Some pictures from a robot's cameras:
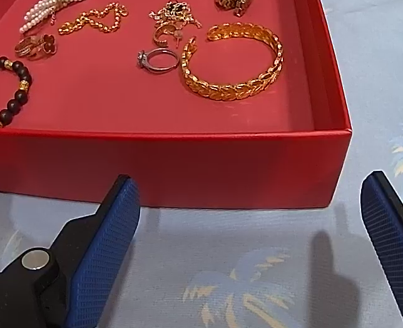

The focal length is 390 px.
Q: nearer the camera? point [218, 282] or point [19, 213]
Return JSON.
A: {"answer": "point [218, 282]"}
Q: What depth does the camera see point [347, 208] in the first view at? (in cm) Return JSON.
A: {"answer_cm": 15.2}
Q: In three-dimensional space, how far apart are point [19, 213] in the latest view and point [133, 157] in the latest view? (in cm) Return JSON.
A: {"answer_cm": 7.4}
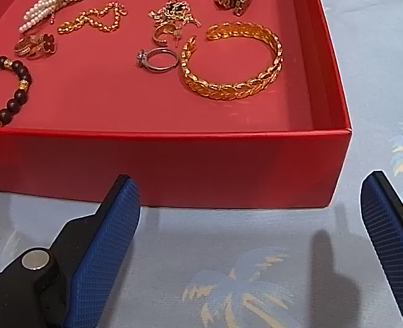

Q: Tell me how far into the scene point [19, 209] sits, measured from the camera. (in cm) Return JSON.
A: {"answer_cm": 16.7}
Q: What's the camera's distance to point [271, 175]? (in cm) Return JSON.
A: {"answer_cm": 13.7}
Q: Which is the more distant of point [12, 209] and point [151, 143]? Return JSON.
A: {"answer": "point [12, 209]"}
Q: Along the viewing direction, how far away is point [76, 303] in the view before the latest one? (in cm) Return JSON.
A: {"answer_cm": 7.3}
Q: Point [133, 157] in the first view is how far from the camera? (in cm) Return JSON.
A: {"answer_cm": 13.3}
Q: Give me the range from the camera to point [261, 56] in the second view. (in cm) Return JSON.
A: {"answer_cm": 21.3}
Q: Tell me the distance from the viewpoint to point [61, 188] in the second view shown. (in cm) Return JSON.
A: {"answer_cm": 15.9}
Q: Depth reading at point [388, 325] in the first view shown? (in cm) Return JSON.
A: {"answer_cm": 12.0}
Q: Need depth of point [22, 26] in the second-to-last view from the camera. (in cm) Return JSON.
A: {"answer_cm": 24.5}
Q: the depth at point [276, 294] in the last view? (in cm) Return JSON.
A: {"answer_cm": 13.5}
